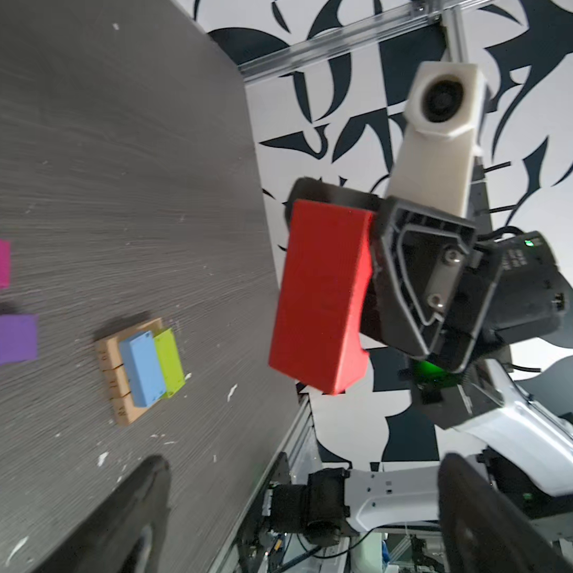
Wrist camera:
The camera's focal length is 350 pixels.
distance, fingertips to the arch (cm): 5
